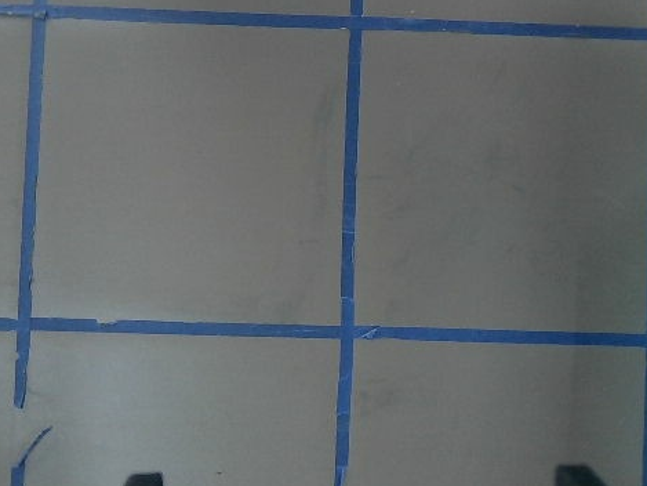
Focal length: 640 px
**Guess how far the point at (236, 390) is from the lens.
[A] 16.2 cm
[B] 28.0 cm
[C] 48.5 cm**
C

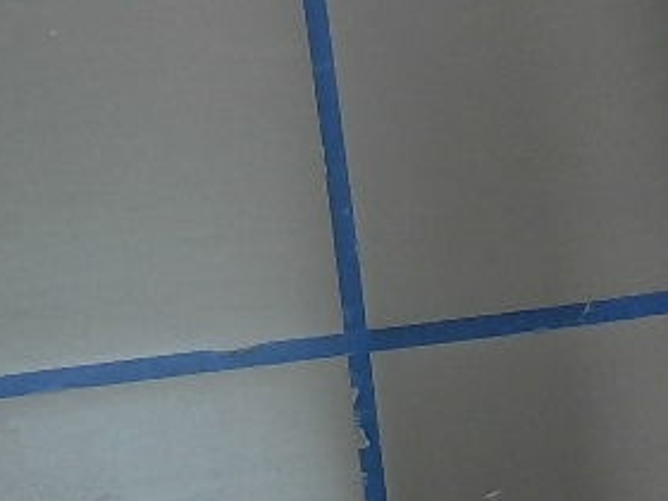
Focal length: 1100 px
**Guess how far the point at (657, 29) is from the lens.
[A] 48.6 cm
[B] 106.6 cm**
A

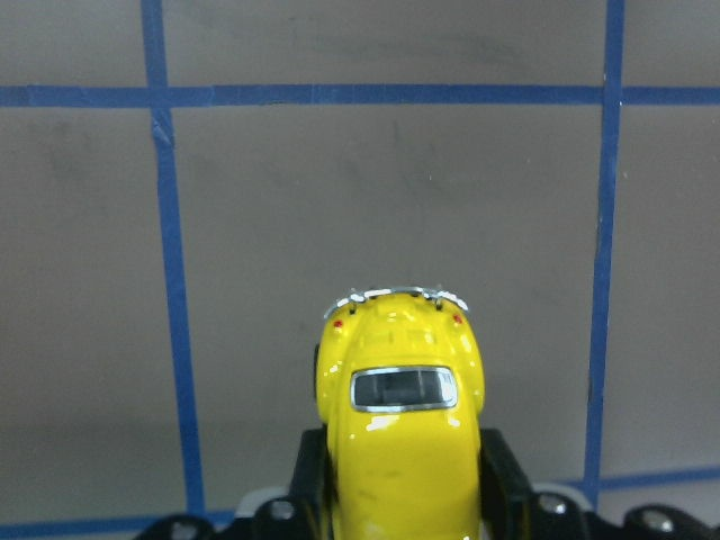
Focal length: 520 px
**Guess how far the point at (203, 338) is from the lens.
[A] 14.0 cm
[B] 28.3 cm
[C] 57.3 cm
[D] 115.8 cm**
B

